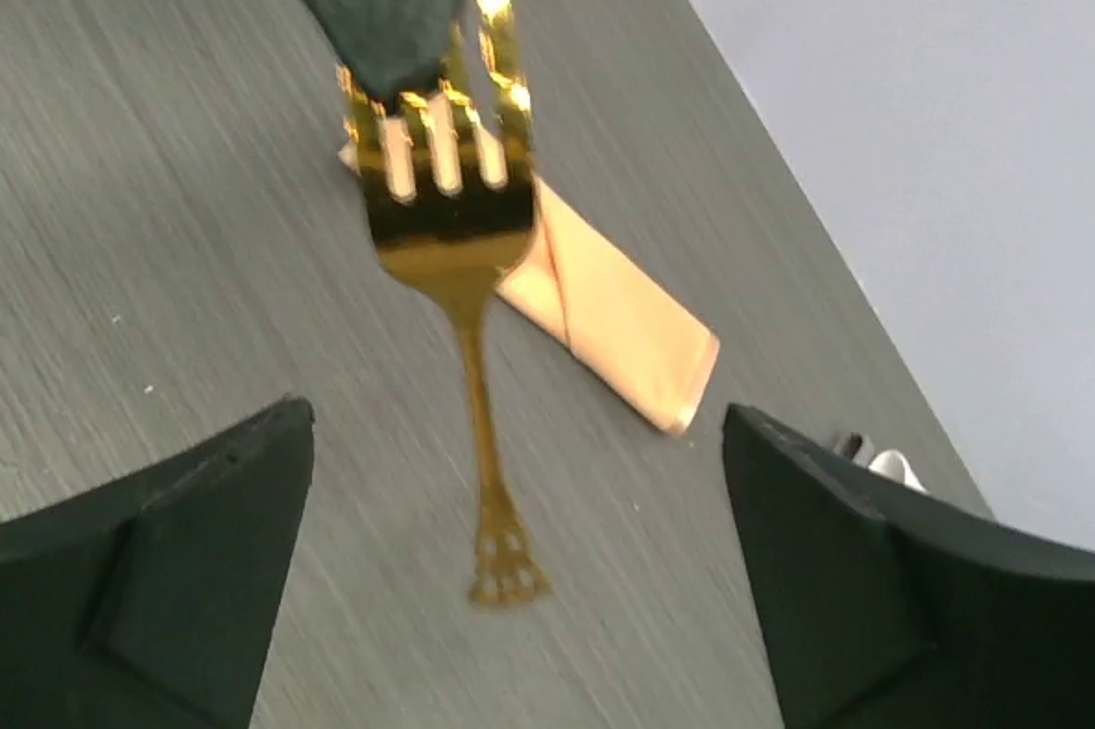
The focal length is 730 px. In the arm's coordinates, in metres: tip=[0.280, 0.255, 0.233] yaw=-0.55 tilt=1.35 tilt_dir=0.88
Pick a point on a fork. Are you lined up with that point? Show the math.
Fork: at (445, 239)
Going straight down, the gripper lands at: (279, 552)
Error right in the picture: about -0.033 m, after correcting for the viewing angle (in raw pixels, the point is right of the landing spot)
Error up in the picture: about 0.014 m
Picture right, in the arm's axes = (cos(yaw), sin(yaw)) = (cos(-0.55), sin(-0.55)) = (0.853, -0.523)
Picture up, in the arm's axes = (-sin(yaw), cos(yaw)) = (0.523, 0.853)
Move = error right * picture right + error up * picture up = -0.033 * (0.853, -0.523) + 0.014 * (0.523, 0.853) = (-0.021, 0.029) m
Goal = tip + move = (0.280, 0.255) + (-0.021, 0.029) = (0.259, 0.284) m
Length of the move = sqrt((-0.021)^2 + 0.029^2) = 0.036 m
Lined up (within 0.02 m)? 0.036 >= 0.02, so no
